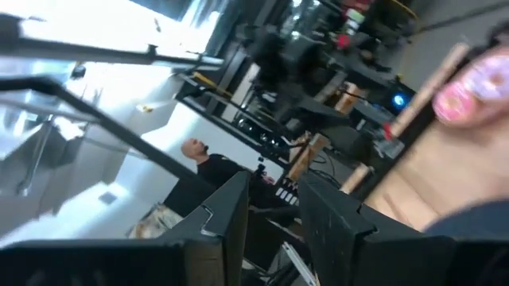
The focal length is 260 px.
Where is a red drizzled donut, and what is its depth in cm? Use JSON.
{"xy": [487, 78], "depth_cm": 49.7}
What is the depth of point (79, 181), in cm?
336.9
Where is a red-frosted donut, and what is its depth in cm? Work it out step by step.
Position in the image: (455, 102)
Edge pixels: (440, 90), (470, 120)
Size in the image = sqrt((470 - 440)**2 + (120 - 90)**2) = 42 px
True size ~ 9.3 cm
Depth = focal length * true size / size in the image = 260 * 9.3 / 42 = 57.6 cm
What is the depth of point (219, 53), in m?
4.171
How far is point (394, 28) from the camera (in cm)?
402.1
